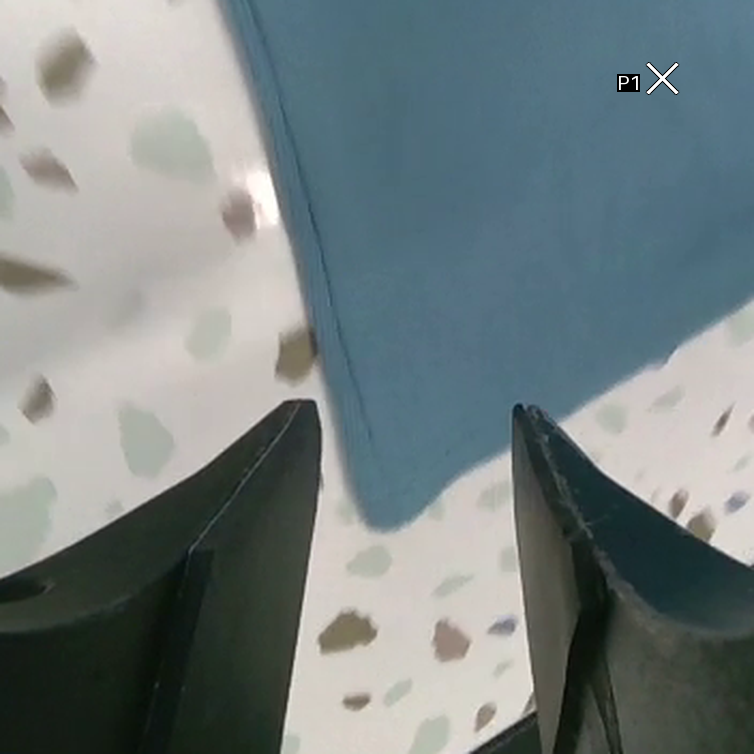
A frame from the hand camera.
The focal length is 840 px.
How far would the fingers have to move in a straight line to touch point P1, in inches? 6.1
